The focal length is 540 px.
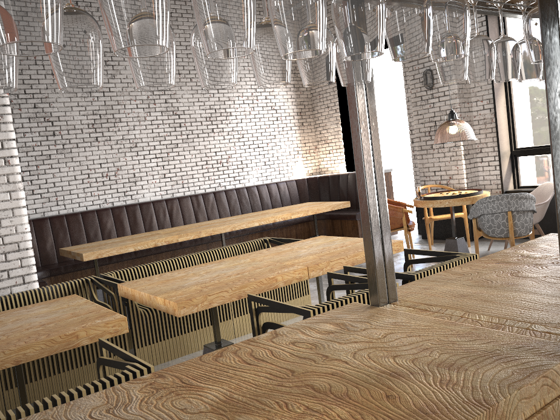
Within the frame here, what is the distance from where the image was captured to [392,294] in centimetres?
163

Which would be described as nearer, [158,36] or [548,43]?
[158,36]

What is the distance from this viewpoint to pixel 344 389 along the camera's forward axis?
3.51 feet

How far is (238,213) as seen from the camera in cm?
912

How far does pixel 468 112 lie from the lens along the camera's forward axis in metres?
7.92

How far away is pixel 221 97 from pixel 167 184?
190cm

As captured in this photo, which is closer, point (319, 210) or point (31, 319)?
point (31, 319)

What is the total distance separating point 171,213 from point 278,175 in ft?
8.59

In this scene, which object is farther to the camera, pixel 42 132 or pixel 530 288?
pixel 42 132

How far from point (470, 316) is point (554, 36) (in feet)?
2.34

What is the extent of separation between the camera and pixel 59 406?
115 centimetres

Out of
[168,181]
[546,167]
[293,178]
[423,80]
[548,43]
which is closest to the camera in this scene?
[548,43]

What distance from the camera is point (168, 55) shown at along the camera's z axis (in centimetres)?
103

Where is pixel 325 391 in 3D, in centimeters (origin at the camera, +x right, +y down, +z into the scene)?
(9, 36, 107)

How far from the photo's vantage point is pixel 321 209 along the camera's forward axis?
8038mm

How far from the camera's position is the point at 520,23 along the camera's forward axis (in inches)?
296

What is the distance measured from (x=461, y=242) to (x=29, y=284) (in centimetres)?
503

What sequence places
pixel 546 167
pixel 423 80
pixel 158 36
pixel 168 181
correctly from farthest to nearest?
pixel 168 181
pixel 423 80
pixel 546 167
pixel 158 36

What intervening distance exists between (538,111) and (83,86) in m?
7.70

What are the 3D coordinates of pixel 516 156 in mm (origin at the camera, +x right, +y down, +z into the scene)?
(3426, -779, 7825)

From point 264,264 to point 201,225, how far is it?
3.58 meters

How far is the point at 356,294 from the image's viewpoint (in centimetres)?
299

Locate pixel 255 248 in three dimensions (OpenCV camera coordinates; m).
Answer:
(-0.25, 0.40, 5.53)
